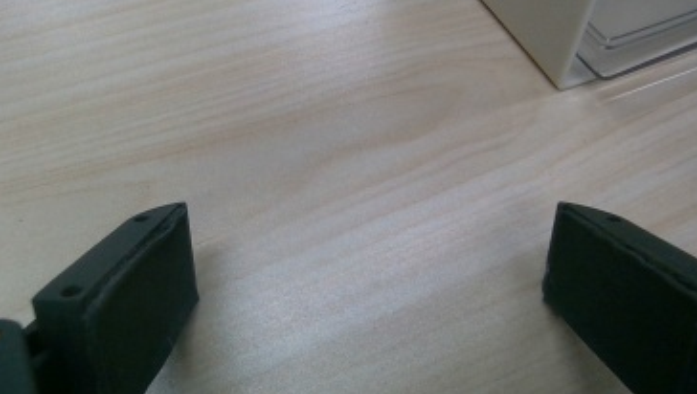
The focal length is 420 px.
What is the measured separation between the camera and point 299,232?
0.139 meters

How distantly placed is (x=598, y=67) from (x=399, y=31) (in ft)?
0.271

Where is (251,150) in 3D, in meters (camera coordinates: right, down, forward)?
(-0.036, -0.018, 0.155)

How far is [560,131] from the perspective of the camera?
164 mm

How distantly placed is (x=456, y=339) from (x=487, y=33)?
0.447 feet

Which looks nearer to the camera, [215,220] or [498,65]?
[215,220]

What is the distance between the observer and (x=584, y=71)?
174 millimetres

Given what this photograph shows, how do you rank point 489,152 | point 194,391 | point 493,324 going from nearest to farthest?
point 194,391 < point 493,324 < point 489,152

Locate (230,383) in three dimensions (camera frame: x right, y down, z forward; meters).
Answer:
(-0.033, 0.053, 0.116)

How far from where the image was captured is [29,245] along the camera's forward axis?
133 millimetres

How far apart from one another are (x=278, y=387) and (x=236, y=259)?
0.041 metres

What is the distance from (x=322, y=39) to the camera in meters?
0.184

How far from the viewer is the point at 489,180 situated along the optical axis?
15.2 cm

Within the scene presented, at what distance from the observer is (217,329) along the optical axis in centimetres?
11.2

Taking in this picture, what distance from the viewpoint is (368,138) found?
159 mm

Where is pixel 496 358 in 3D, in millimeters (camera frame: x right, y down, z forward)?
(43, 47, 122)

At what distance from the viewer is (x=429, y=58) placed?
0.592ft

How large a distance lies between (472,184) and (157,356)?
0.114 metres

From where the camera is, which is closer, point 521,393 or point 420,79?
point 521,393

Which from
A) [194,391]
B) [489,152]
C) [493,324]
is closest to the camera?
[194,391]

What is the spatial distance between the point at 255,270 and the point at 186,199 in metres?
0.037

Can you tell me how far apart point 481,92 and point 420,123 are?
3.1 centimetres

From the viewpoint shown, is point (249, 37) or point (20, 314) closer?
point (20, 314)
